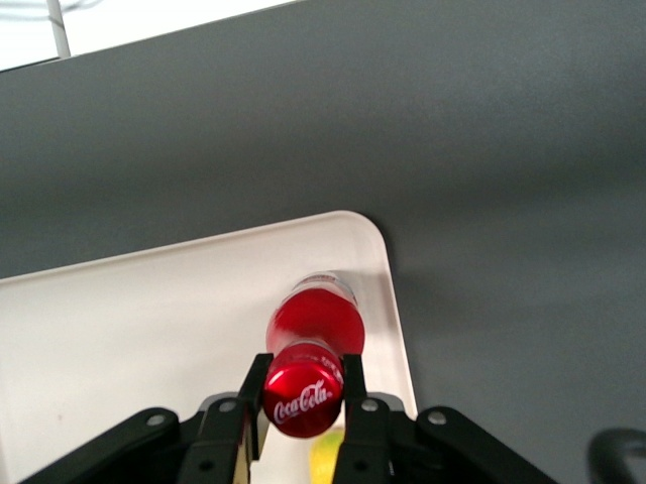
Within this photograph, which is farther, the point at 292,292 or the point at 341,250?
the point at 341,250

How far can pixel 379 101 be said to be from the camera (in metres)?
0.311

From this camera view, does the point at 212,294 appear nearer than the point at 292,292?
No

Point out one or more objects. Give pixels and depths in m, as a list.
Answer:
- cap (303, 399): 0.124 m

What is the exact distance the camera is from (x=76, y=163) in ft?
1.074

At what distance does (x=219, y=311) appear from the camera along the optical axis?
0.320 metres

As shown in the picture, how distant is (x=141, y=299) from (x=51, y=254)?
0.089m

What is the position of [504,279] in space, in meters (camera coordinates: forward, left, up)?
(0.306, -0.140, -0.029)

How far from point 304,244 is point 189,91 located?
0.523ft

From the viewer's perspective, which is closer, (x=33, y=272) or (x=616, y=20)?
(x=616, y=20)

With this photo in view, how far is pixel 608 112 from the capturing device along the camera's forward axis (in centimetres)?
30.0

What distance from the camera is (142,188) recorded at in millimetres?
324

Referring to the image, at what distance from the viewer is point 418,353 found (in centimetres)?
31.1

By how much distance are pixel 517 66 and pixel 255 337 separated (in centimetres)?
30.1

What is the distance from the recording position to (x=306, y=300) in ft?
0.622

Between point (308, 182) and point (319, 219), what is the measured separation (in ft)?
0.104

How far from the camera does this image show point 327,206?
314 millimetres

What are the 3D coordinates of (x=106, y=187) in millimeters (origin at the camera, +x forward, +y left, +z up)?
(326, 186, 47)
